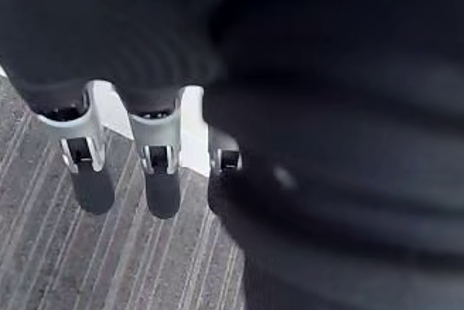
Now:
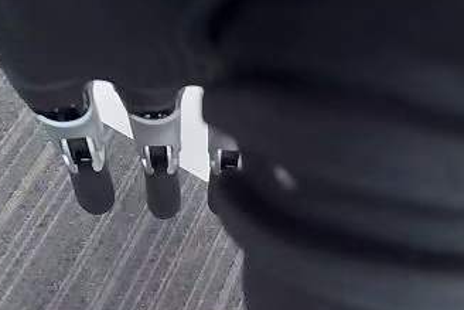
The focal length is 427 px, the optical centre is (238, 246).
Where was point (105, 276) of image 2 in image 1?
[13, 223]
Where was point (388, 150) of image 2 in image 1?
on the gripper
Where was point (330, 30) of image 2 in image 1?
on the gripper
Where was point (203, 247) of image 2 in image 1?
hidden
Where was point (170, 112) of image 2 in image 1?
on the gripper
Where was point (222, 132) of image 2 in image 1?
on the gripper
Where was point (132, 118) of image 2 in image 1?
on the gripper
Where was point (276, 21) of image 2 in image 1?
on the gripper
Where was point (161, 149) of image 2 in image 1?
on the gripper
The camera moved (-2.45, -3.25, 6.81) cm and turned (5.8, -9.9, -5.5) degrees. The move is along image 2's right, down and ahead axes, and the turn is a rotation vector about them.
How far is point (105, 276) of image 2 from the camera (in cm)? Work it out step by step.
Match in image 1: (13, 223)
Lens distortion: small
Corrected for the turn = (13, 223) rotated by (-5.8, 9.9, 5.5) degrees = (102, 250)
Disparity in y = 250 - 276 = -26 px
Pixels from centre = 250 - 246 = 4 px
Depth = (focal length * move down - pixels from centre * move ahead) / disparity = (427 * (-3.25) - 4 * 6.81) / (-26) = (-1387.75 - 27.24) / (-26) = -1414.99 / (-26) = 54.4 cm
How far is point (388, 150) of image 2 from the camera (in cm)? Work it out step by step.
Match in image 1: it moves with the camera, so can't triangulate
Depth ~ 5.7 cm
